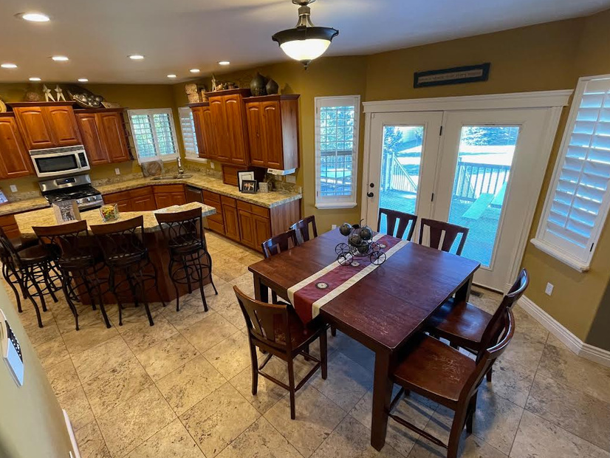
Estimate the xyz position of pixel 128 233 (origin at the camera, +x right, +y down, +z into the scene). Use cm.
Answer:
(-175, 5, 279)

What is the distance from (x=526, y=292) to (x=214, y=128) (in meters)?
4.69

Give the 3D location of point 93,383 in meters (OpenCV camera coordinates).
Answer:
(-1.77, 1.28, 2.33)

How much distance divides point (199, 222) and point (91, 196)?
112 inches

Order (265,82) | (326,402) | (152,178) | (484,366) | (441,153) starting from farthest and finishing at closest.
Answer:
(152,178) → (265,82) → (441,153) → (326,402) → (484,366)

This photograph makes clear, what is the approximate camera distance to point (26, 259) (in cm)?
277

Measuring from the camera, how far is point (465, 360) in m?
1.92

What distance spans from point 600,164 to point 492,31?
149 centimetres

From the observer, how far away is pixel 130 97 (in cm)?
543

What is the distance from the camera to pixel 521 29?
2733mm

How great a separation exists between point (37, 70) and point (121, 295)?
2.94 meters

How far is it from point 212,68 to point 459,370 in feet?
15.0

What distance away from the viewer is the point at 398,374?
1.80 metres

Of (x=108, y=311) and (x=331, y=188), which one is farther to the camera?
(x=331, y=188)

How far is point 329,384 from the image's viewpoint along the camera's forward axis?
2.35 m

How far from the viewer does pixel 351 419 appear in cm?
209

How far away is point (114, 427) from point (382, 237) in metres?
2.68

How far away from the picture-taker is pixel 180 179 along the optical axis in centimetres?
550

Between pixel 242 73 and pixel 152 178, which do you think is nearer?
pixel 242 73

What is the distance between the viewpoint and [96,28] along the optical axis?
1999 mm

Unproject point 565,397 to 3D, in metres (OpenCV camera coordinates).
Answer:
(1.87, 1.23, 2.26)

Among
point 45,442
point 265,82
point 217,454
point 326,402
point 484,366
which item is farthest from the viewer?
point 265,82
